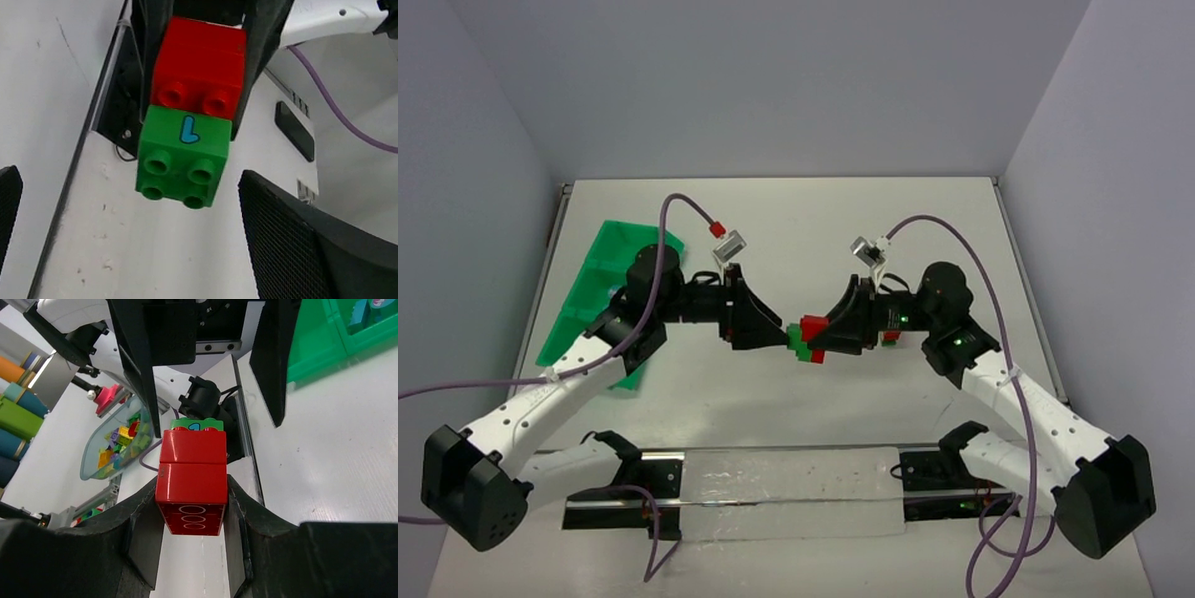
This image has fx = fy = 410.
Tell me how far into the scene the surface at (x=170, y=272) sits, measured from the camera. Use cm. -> 54.0 centimetres
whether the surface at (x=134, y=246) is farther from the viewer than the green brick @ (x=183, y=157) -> Yes
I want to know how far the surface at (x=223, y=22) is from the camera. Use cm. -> 22.1 centimetres
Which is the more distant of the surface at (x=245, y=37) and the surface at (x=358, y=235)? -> The surface at (x=245, y=37)
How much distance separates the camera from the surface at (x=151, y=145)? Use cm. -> 14.0 centimetres
